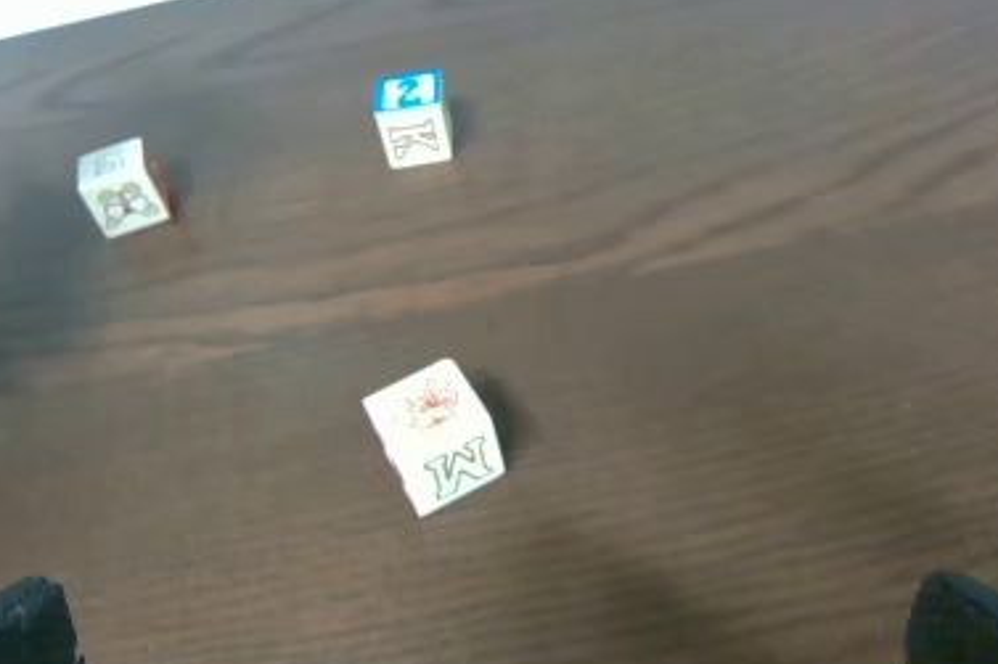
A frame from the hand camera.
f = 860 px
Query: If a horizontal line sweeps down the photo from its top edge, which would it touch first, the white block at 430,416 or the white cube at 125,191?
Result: the white cube
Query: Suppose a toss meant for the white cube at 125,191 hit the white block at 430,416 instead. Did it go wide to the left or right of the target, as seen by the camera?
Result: right
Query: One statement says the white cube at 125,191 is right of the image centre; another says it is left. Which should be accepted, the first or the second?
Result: the second
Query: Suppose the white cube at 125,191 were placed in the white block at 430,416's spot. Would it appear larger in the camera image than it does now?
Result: yes
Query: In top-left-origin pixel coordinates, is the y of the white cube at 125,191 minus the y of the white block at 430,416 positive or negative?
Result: negative
